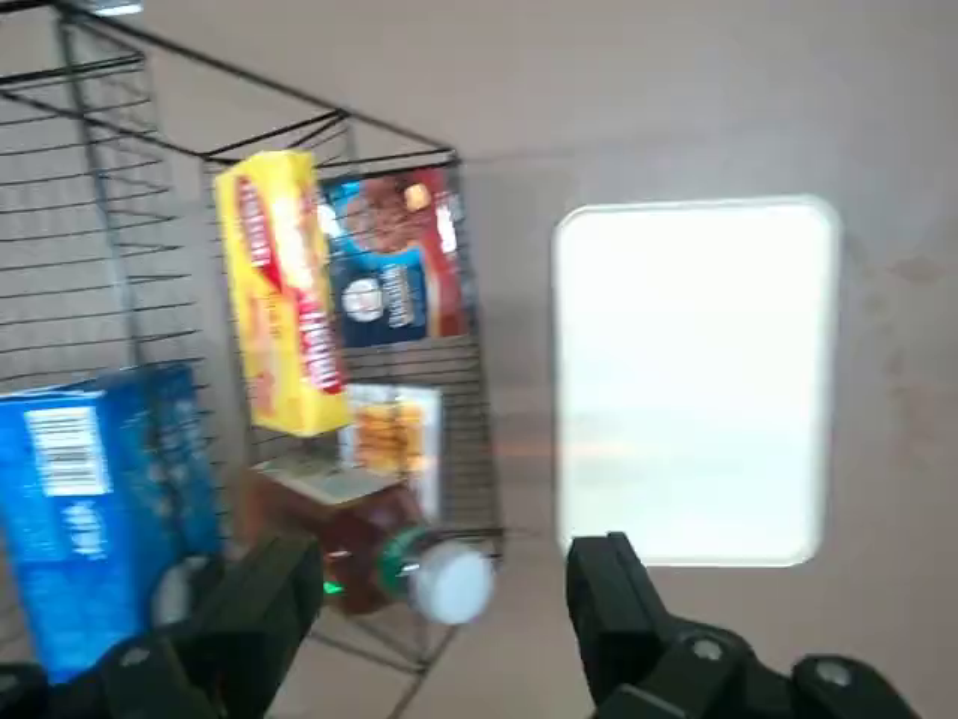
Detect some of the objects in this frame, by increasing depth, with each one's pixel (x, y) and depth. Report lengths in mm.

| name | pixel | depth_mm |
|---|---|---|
| brown bottle | [371, 532] | 337 |
| yellow box | [276, 250] | 403 |
| blue box | [395, 274] | 543 |
| black wire basket | [56, 328] | 663 |

